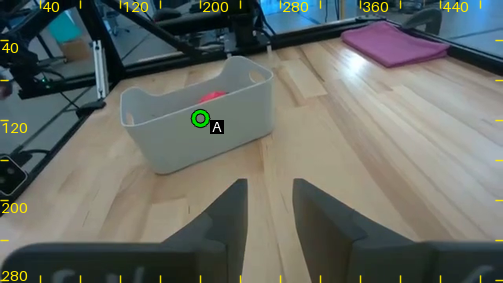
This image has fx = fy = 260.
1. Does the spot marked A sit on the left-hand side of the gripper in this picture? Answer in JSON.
{"value": true}
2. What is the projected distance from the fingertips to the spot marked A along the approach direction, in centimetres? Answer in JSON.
{"value_cm": 19.4}
